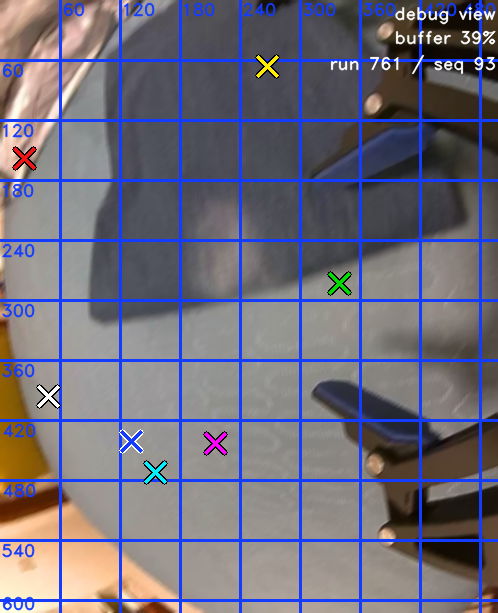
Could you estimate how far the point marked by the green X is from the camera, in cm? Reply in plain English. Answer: Estimated at 14.8 cm.
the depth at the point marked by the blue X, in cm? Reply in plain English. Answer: The camera is 31.0 cm from the point marked by the blue X.
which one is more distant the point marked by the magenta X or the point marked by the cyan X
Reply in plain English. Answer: The point marked by the cyan X is more distant.
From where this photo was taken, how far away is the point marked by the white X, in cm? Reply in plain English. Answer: Estimated at 58.3 cm.
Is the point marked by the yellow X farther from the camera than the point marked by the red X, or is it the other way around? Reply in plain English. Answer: My answer is the point marked by the red X.
